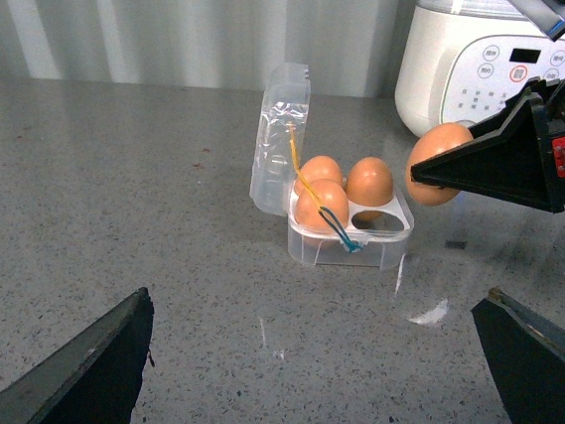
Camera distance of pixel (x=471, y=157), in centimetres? ~24.0 centimetres.
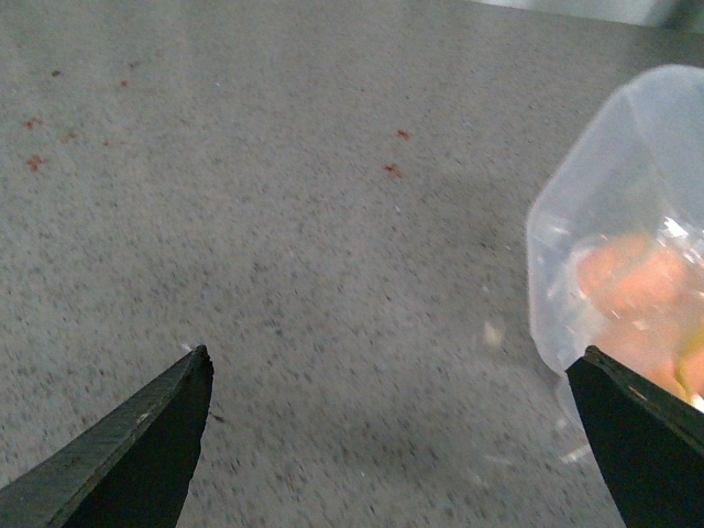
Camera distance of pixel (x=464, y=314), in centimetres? ~24.7 centimetres.
